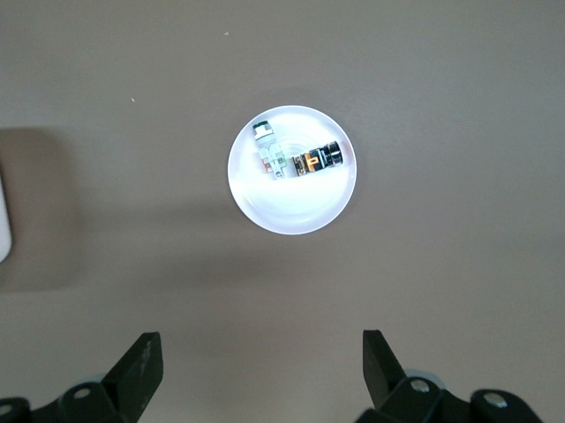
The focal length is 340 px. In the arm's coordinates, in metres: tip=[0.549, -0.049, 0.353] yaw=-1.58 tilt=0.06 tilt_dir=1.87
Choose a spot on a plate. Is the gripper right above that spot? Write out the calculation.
Plate: at (295, 204)
Spot straight below the gripper: (288, 220)
Gap right in the image ≈ 0.010 m
Gap up in the image ≈ 0.024 m
Image right, in the arm's axes = (cos(yaw), sin(yaw)) = (cos(-1.58), sin(-1.58)) = (-0.009, -1.000)
Image up, in the arm's axes = (-sin(yaw), cos(yaw)) = (1.000, -0.009)
Move = gap right * image right + gap up * image up = 0.010 * (-0.009, -1.000) + 0.024 * (1.000, -0.009) = (0.024, -0.010) m
Target = tip + move = (0.549, -0.049) + (0.024, -0.010) = (0.573, -0.059) m
Length of the move = sqrt(0.024^2 + (-0.010)^2) = 0.026 m
Lined up (within 0.02 m)? 0.026 >= 0.02, so no
